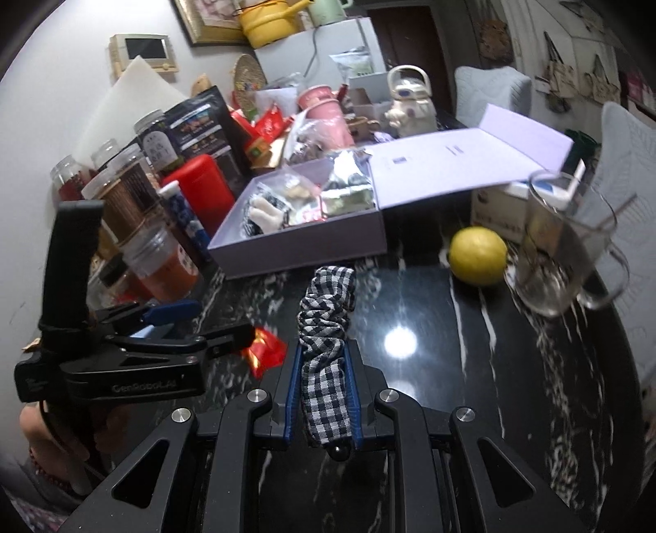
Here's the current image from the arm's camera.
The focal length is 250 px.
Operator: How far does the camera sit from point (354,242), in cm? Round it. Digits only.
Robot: 28
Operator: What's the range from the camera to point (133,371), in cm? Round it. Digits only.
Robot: 9
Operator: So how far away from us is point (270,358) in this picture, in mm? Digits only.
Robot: 198
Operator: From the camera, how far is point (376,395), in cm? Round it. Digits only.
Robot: 8
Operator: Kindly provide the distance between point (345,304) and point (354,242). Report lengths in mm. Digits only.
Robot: 168
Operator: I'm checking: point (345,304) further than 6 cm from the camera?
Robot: Yep.
